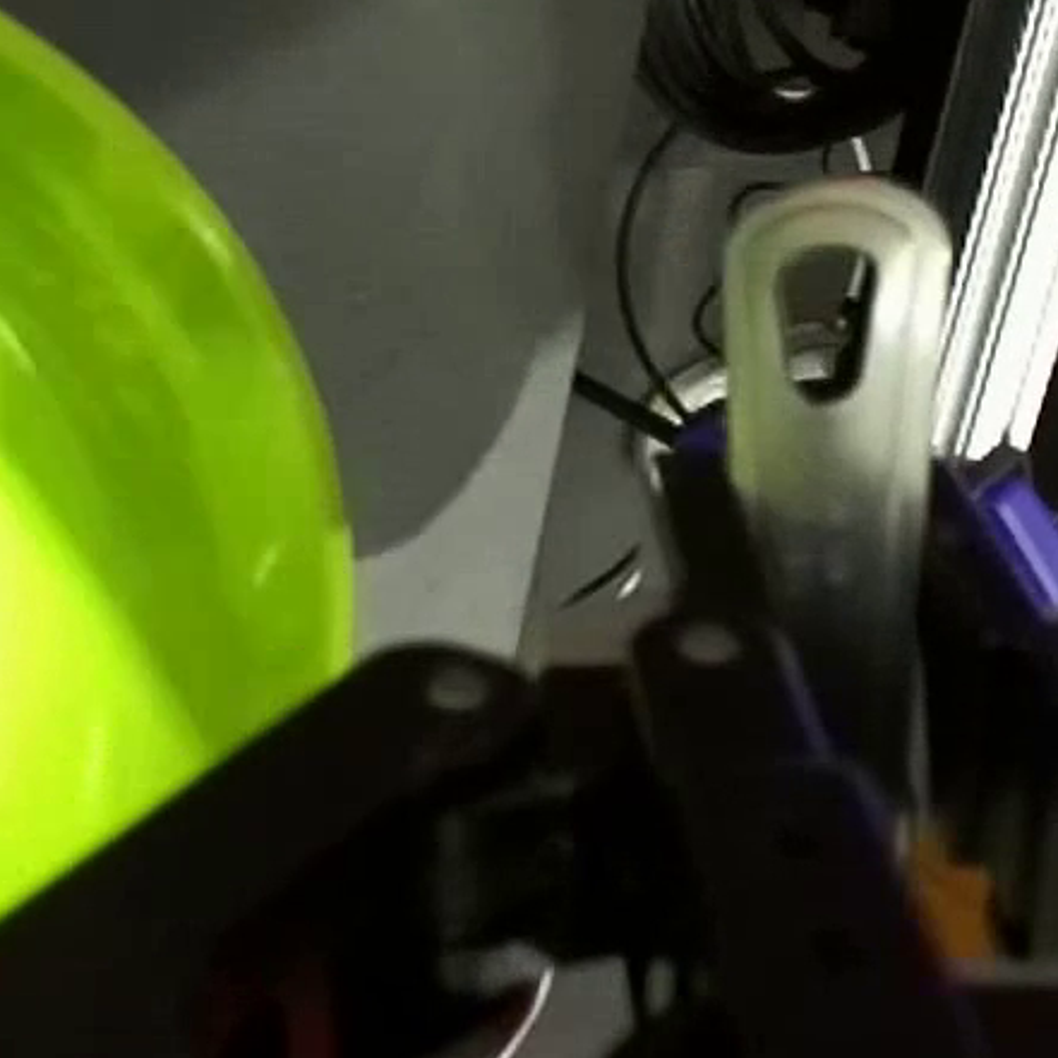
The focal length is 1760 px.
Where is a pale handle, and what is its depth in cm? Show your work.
Location: (821, 423)
Opposite edges: (731, 489), (930, 499)
Apparent size = √((930 − 731)² + (499 − 489)²) = 199 px
Actual size ≈ 1.7 cm
Distance from the camera = focal length × actual size ÷ apparent size = 1760 × 1.7 ÷ 199 = 15.0 cm
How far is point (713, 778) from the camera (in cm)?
10.4
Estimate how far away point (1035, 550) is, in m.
0.524
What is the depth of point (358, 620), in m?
0.329
